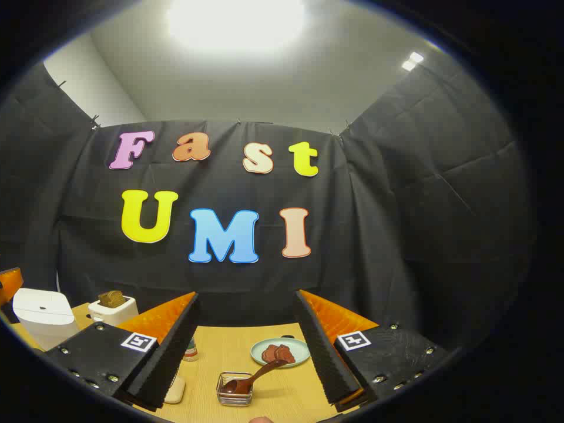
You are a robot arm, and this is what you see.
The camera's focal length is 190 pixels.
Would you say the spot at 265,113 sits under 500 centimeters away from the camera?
yep
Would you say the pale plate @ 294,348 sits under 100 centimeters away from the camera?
yep
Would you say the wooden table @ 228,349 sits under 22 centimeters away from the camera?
nope
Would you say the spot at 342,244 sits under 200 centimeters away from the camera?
yep
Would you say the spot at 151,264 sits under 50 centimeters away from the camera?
nope
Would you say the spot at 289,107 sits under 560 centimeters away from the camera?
yep
